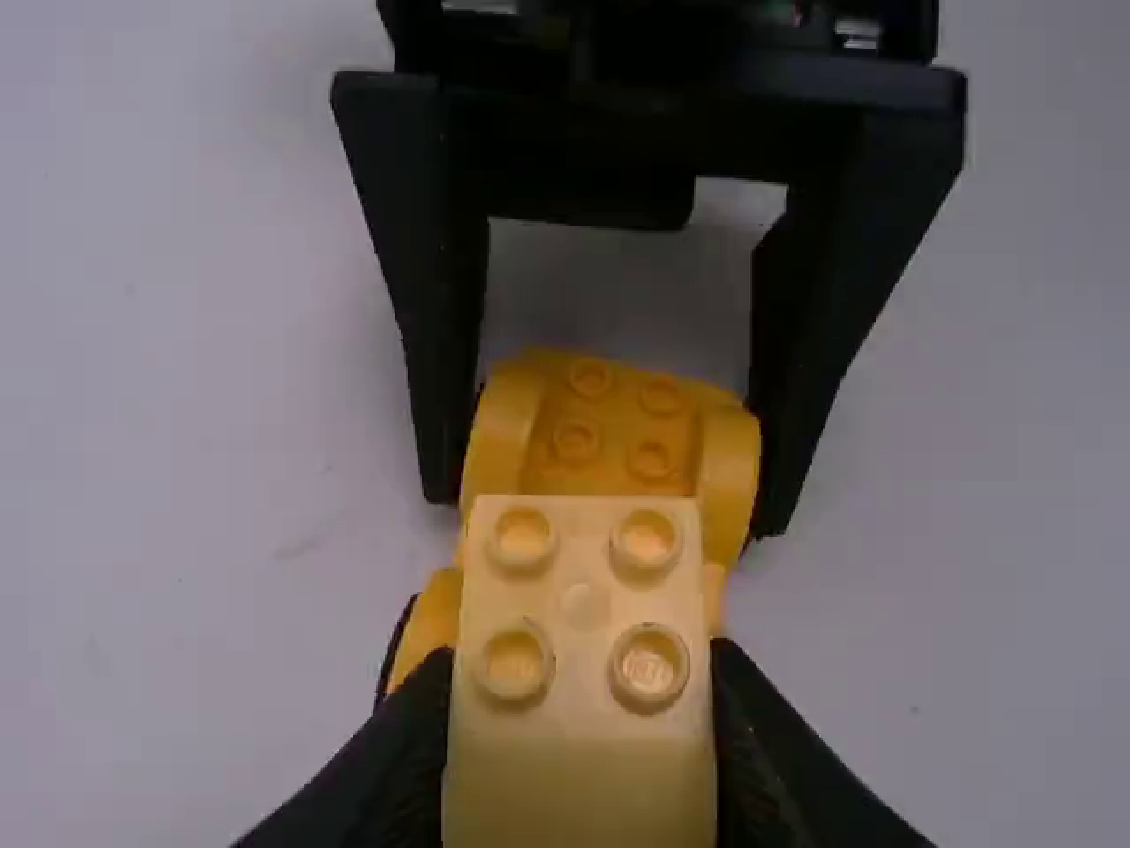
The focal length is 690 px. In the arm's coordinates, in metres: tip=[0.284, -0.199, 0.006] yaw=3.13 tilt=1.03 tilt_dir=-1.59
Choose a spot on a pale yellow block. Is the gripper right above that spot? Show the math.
Pale yellow block: pixel (583, 610)
Spot straight below the gripper: (583, 681)
Error right in the picture: about 0.000 m
Error up in the picture: about 0.005 m
Picture right, in the arm's axes = (cos(yaw), sin(yaw)) = (cos(3.13), sin(3.13)) = (-1.000, 0.012)
Picture up, in the arm's axes = (-sin(yaw), cos(yaw)) = (-0.012, -1.000)
Move = error right * picture right + error up * picture up = 0.000 * (-1.000, 0.012) + 0.005 * (-0.012, -1.000) = (0.000, -0.005) m
New position = tip + move = (0.284, -0.199) + (0.000, -0.005) = (0.284, -0.204) m
Length of the move = sqrt(0.000^2 + (-0.005)^2) = 0.005 m
Lined up (within 0.02 m)? 0.005 < 0.02, so yes
